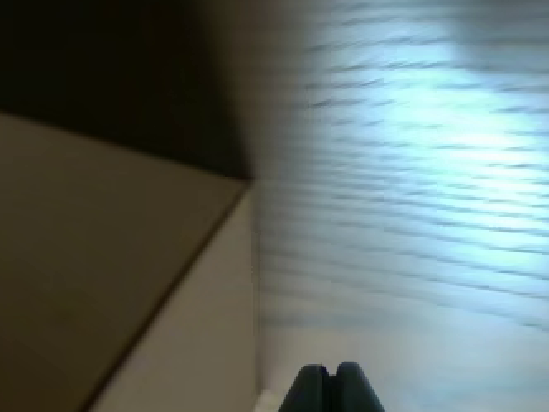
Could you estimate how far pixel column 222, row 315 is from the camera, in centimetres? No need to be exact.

17 centimetres.

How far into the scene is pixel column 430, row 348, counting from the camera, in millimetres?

181 millimetres.

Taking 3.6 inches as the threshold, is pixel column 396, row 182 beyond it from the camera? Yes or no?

Yes.

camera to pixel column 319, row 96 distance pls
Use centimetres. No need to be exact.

14 centimetres.

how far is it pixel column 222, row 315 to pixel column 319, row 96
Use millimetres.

74 millimetres.

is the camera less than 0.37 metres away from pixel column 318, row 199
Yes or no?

Yes.

